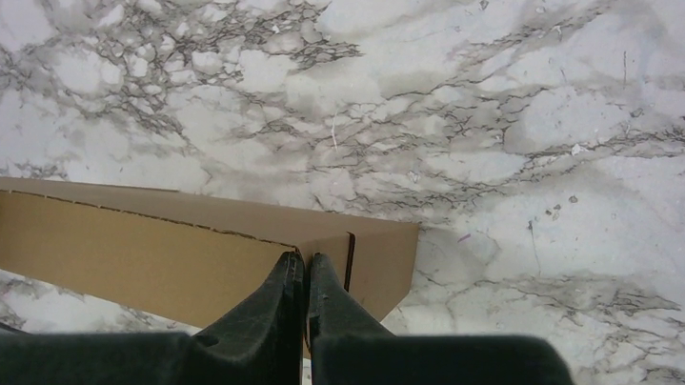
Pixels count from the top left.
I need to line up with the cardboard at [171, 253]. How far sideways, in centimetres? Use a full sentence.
To be in line with the cardboard at [171, 253], the fingertips should slide 7.1 centimetres left.

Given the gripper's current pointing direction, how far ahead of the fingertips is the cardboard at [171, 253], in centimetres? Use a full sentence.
Only counting the approach direction, the cardboard at [171, 253] is forward of the fingertip plane by 3.5 centimetres.

